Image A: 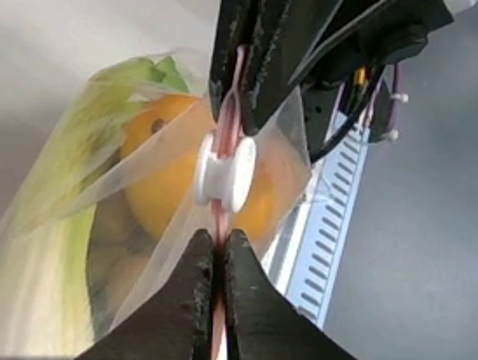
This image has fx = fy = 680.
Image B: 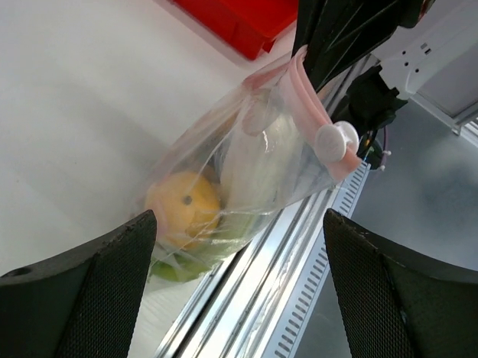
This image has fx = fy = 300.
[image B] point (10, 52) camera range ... 455 mm.
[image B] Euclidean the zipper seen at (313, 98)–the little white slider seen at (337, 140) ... 24 mm.
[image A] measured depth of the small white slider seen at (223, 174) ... 142 mm.
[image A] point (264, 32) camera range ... 137 mm.
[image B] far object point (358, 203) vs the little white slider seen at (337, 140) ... Point (358, 203).
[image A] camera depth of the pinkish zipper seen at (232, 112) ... 145 mm.
